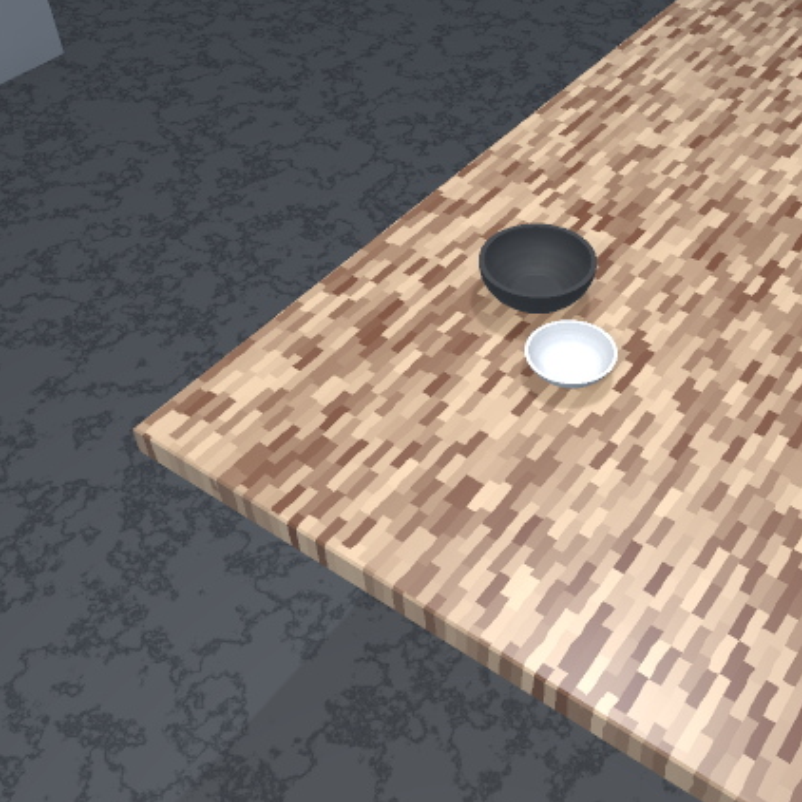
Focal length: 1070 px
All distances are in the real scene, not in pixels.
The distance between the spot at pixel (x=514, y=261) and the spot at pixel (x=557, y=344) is 0.111 m.
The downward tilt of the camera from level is 46°.
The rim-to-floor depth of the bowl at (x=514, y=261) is 0.038 m.
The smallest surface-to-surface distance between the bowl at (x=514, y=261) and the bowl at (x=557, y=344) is 0.013 m.
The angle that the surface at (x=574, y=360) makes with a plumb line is 88°.
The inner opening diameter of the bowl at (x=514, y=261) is 0.095 m.
